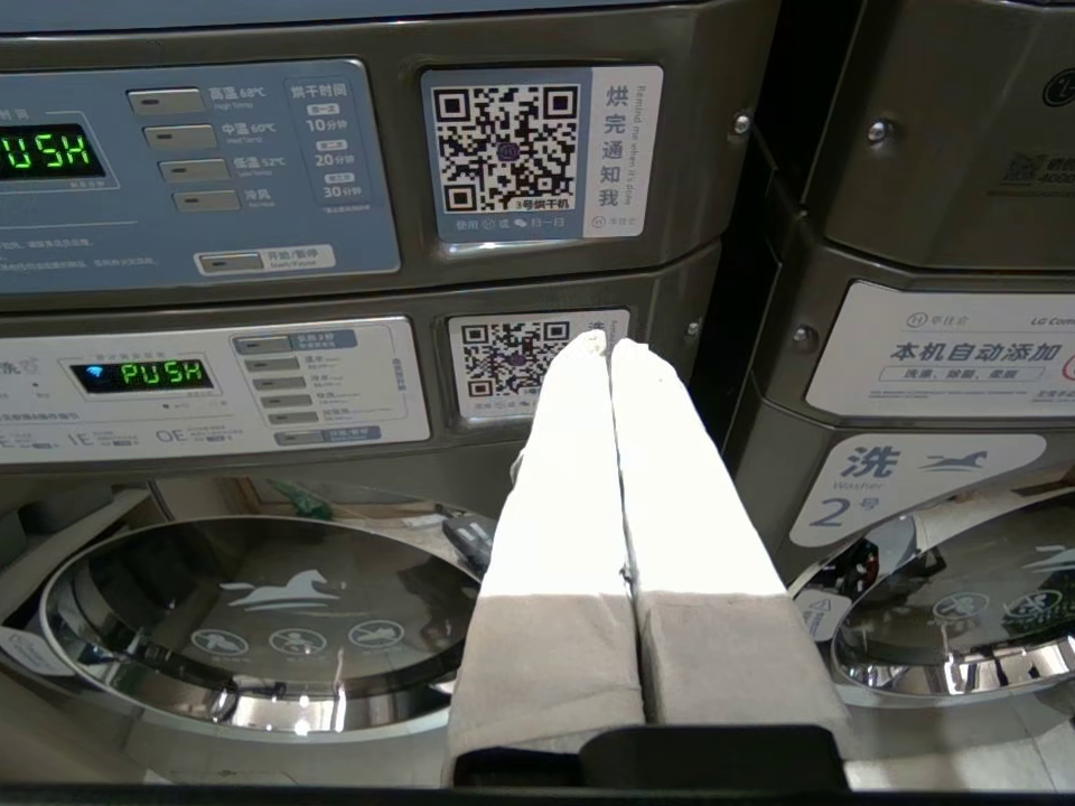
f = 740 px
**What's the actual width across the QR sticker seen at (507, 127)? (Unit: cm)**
6.1

